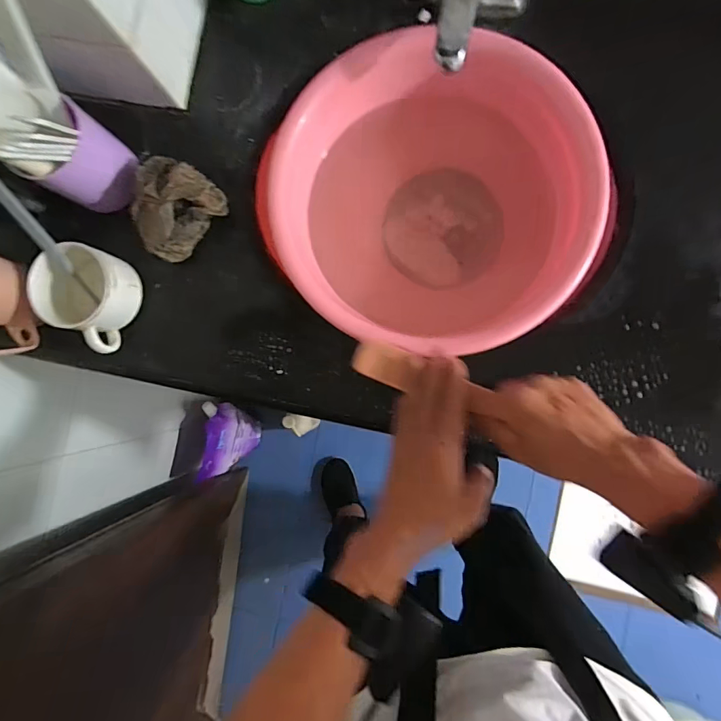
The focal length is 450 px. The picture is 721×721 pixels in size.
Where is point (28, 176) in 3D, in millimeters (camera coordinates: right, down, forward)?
(-308, -170, 417)

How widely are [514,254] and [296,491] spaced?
94.0 cm

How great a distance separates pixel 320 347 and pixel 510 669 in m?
0.334

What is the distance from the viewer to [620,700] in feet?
1.191

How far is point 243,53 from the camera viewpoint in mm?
506

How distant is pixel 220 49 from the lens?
507 mm

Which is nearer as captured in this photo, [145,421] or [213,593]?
[145,421]

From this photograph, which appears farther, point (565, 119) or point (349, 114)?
point (349, 114)

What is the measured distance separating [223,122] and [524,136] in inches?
13.49

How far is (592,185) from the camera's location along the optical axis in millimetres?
454

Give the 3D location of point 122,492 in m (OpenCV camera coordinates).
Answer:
(-0.475, 0.264, 0.898)

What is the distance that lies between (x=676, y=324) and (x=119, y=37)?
59.6 centimetres

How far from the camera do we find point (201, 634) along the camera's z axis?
103.7 centimetres

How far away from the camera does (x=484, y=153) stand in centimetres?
54.7

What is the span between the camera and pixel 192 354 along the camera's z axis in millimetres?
517

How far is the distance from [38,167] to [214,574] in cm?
97.1

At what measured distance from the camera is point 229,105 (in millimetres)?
503

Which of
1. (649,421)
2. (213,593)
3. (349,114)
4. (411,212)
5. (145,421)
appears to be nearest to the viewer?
(649,421)

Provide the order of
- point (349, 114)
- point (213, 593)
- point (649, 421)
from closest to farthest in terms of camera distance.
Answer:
point (649, 421) → point (349, 114) → point (213, 593)

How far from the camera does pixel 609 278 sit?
18.22 inches

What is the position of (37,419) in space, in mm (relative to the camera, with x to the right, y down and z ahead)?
(-486, 88, 676)

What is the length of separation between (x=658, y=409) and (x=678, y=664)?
3.721ft

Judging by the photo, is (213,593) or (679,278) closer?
(679,278)
